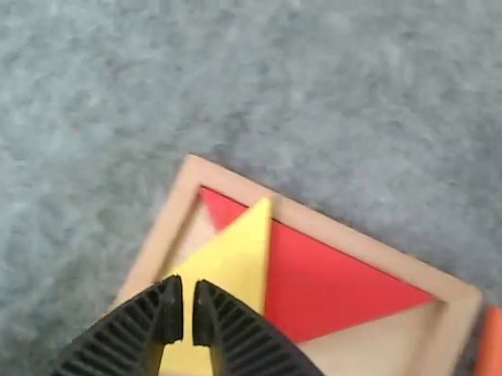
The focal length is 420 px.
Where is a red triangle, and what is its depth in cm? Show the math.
Pixel: (323, 291)
Opposite edges: (316, 337), (353, 258)
Size in the image = √((353 − 316)² + (337 − 258)²) = 87 px
Actual size ≈ 3.4 cm
Distance = focal length × actual size / size in the image = 420 × 3.4 / 87 = 16.4 cm
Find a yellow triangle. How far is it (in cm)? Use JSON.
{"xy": [232, 260], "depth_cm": 16.9}
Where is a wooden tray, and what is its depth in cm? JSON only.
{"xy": [390, 364], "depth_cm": 16.6}
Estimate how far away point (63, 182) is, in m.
0.192
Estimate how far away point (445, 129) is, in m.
0.179
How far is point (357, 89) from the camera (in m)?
0.185
